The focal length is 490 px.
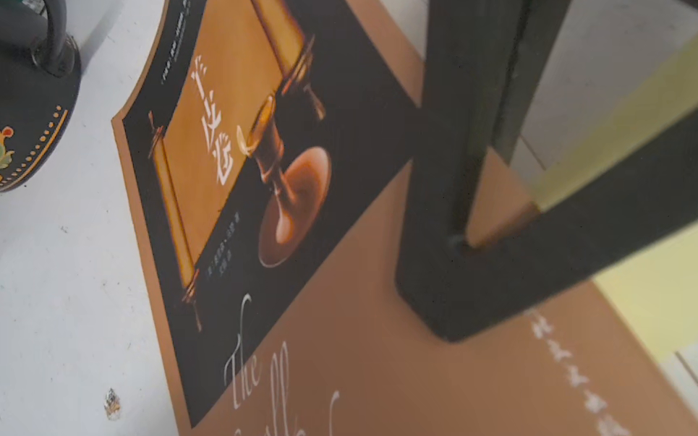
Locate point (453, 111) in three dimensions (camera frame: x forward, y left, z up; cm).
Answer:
(7.3, -1.5, 1.5)

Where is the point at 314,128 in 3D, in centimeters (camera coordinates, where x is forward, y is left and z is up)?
(11.7, 0.9, 2.0)

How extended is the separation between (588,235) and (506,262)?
0.01 metres

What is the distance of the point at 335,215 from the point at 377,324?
24 millimetres

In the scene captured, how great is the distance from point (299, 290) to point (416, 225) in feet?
0.16

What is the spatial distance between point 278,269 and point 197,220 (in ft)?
0.19

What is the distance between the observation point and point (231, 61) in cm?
15.4

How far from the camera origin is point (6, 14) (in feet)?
0.77

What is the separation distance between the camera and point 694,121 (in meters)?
0.06

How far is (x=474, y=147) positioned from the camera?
0.07m

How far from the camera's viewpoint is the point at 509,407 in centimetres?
8.3

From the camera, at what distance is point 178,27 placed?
0.19 meters

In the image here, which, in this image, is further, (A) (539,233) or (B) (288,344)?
(B) (288,344)

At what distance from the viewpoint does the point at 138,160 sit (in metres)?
0.22

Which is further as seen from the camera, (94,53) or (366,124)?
(94,53)

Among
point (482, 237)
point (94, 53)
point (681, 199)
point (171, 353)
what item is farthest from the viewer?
point (94, 53)

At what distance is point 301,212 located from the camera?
0.12m
